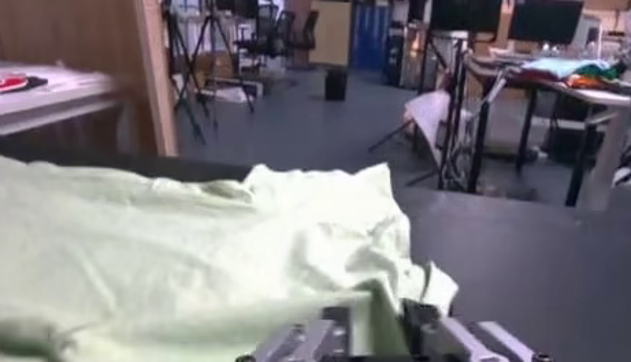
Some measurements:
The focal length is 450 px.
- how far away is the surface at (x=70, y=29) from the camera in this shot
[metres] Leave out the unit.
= 1.44
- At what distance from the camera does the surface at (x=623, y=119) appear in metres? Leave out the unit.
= 1.29
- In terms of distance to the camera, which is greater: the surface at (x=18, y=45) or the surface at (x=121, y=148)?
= surface at (x=18, y=45)
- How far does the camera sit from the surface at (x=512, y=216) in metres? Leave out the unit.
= 0.44
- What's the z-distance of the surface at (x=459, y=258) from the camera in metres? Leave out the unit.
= 0.36
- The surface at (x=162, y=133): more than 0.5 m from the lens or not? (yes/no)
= yes
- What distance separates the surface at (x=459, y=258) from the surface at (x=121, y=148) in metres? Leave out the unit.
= 1.08
